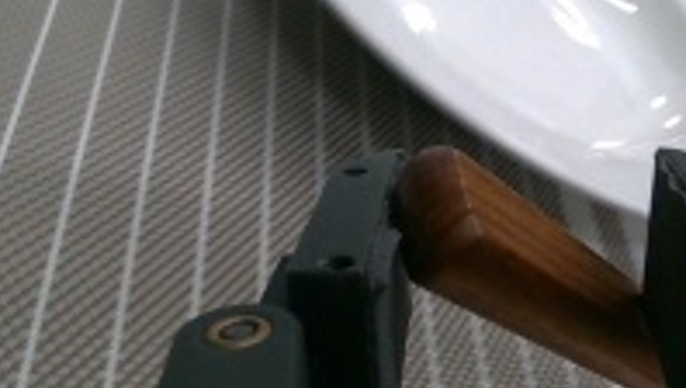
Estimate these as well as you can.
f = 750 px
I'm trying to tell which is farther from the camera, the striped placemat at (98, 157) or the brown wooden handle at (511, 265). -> The striped placemat.
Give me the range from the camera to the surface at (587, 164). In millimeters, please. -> 174 mm.
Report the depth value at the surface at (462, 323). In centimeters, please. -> 17.2 cm.
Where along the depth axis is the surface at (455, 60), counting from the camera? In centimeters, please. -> 22.6 cm.
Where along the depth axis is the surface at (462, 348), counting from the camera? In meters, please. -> 0.168 m.
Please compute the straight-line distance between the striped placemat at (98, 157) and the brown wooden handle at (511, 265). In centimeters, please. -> 10.1 cm.
